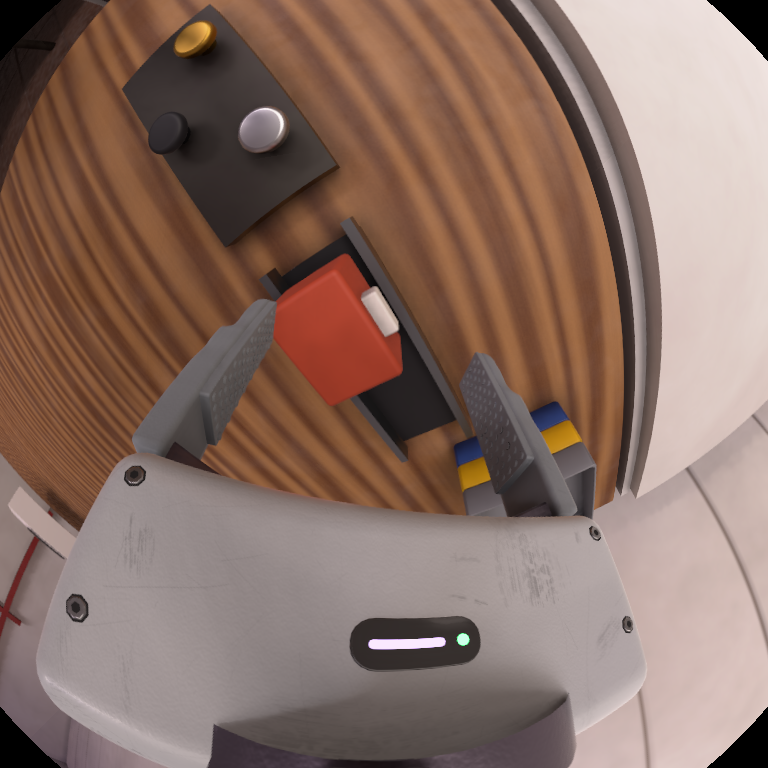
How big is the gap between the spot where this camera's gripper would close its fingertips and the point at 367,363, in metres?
0.04

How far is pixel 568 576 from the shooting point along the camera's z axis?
0.04m

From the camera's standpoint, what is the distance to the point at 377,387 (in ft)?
0.99

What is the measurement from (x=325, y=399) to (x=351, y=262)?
0.10 meters

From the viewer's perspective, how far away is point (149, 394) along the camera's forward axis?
0.32 metres

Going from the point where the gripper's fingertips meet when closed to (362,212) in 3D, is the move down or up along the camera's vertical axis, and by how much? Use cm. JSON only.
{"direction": "up", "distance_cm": 11.6}

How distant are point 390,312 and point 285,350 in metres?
0.07

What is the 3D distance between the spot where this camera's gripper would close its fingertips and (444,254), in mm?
134

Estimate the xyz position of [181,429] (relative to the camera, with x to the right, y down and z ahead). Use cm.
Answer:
(-5.1, 1.1, 6.4)

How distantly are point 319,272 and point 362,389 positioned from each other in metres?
0.08

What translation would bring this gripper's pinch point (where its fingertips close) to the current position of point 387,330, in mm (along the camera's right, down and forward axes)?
(7, -14, 40)

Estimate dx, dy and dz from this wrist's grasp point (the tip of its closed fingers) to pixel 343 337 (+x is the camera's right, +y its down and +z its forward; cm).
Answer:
(-2.0, -0.9, 3.3)

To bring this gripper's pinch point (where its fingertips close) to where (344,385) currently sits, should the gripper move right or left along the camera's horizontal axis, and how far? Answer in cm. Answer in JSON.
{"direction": "left", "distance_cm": 2.2}

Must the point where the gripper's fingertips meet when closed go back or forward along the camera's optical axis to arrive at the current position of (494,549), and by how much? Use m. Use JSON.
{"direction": "back", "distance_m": 0.099}

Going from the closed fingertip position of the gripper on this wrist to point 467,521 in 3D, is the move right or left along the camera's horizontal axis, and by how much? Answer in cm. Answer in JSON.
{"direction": "right", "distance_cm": 2.0}

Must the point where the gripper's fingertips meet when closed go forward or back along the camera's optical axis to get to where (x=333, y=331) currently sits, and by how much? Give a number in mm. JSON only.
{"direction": "forward", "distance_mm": 31}

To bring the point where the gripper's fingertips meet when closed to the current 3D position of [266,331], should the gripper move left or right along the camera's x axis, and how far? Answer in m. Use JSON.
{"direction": "left", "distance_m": 0.046}

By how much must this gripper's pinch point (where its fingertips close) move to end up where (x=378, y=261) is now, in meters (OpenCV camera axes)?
(0.000, -0.074, 0.071)

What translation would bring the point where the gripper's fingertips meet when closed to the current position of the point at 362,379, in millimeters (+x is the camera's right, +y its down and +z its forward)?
(-10, 16, 51)

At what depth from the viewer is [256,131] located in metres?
0.14
